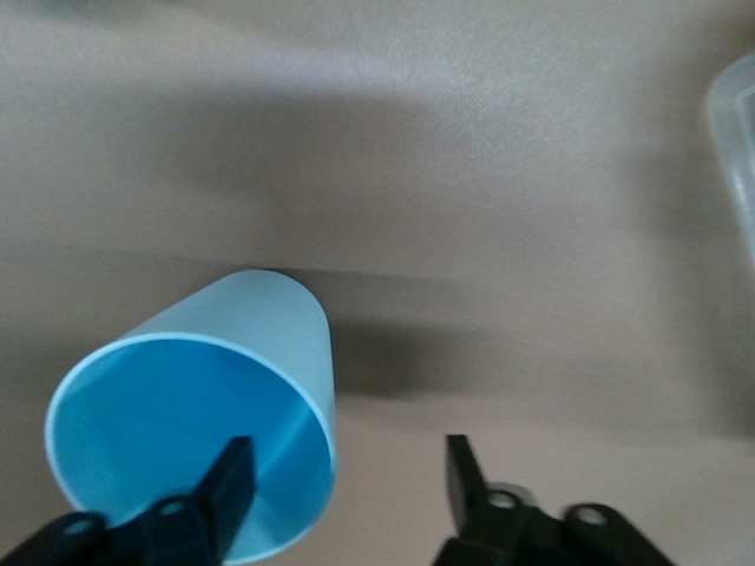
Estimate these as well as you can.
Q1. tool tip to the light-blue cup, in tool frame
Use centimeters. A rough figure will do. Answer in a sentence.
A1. Go 6 centimeters left, 2 centimeters up and 5 centimeters forward.

